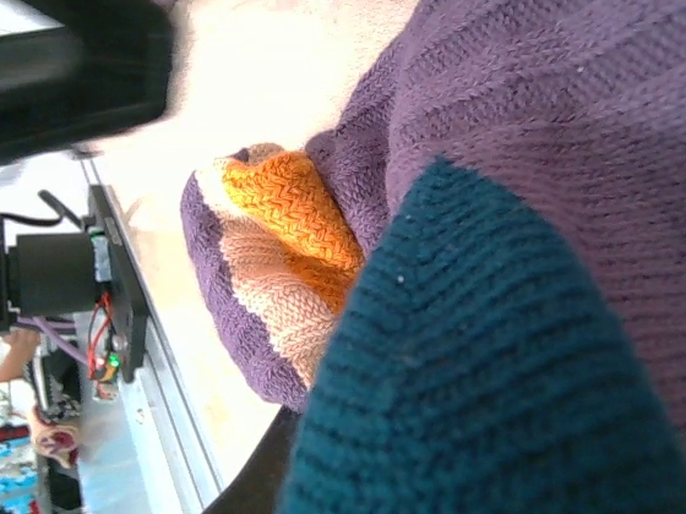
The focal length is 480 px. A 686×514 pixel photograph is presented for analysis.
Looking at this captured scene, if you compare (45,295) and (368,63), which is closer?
(368,63)

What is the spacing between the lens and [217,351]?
200mm

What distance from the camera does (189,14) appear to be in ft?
0.678

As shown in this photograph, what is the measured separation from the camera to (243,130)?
166 millimetres

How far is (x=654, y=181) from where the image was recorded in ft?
0.175

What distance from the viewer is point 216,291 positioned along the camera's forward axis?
9.1 centimetres

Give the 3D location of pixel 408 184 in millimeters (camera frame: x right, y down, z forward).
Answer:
(9, -10, 65)

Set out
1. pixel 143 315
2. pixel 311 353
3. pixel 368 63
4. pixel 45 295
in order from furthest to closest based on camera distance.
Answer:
pixel 45 295
pixel 143 315
pixel 368 63
pixel 311 353

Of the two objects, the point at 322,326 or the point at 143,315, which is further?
the point at 143,315

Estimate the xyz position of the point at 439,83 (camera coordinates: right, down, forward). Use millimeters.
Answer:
(14, -25, 68)

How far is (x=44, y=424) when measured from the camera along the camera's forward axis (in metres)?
0.670

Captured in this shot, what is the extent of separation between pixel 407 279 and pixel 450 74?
0.033m

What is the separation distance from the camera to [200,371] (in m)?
0.221

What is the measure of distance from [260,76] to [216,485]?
171 millimetres

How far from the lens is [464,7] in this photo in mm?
68

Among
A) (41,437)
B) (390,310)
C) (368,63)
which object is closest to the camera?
(390,310)

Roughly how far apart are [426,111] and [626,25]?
25mm

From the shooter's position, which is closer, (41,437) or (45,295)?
(45,295)

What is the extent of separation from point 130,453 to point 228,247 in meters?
0.353

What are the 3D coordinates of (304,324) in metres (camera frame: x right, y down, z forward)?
(-0.006, 0.011, 0.081)

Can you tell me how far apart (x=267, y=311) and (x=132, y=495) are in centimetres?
38.2

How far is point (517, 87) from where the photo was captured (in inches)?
2.41
